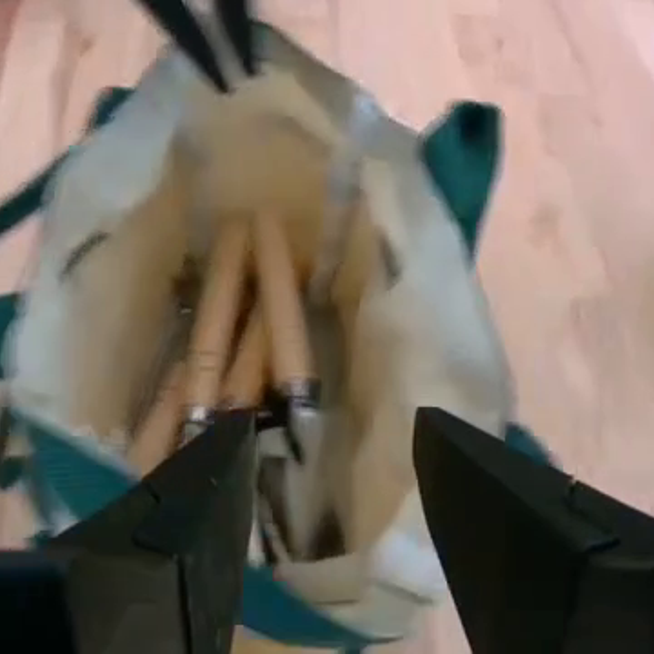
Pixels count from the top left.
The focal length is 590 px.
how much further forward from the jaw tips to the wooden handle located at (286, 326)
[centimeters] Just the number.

14.4

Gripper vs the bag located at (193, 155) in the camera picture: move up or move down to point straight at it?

up

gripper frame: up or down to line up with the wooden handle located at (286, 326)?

down

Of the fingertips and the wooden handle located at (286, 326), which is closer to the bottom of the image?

the fingertips

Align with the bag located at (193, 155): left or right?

left

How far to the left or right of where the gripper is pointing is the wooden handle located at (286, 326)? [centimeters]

0.6 left

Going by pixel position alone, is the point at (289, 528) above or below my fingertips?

below

